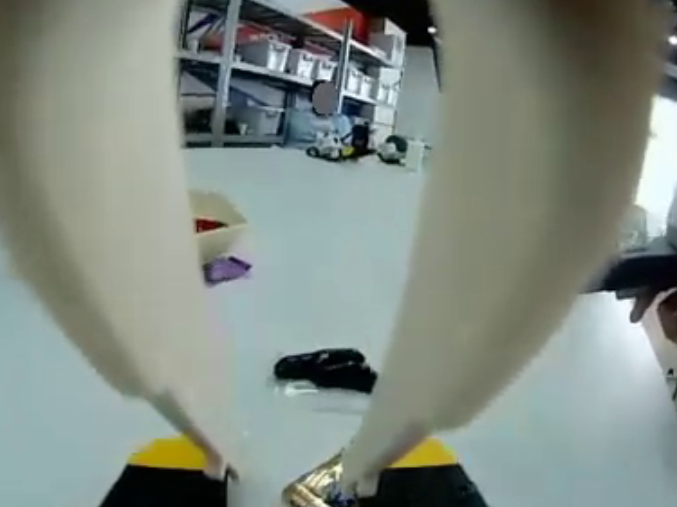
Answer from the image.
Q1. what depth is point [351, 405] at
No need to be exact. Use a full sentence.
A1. From where the picture was taken, point [351, 405] is about 17 centimetres away.

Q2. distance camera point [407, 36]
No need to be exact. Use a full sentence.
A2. Point [407, 36] is at a depth of 480 centimetres.

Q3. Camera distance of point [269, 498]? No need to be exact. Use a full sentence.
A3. The camera sees point [269, 498] at a depth of 11 centimetres.

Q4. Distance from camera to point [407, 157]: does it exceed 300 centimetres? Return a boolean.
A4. false

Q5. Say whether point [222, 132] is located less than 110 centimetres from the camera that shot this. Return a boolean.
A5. false

